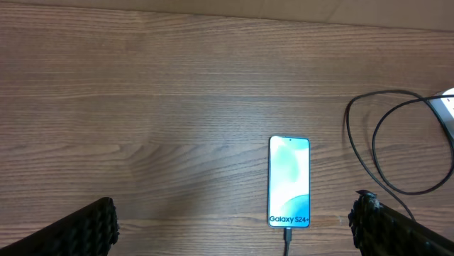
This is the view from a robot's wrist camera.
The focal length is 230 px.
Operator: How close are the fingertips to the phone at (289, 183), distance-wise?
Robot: ~34.0 centimetres
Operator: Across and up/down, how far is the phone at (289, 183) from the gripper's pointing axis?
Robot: 11.0 centimetres right / 19.7 centimetres down
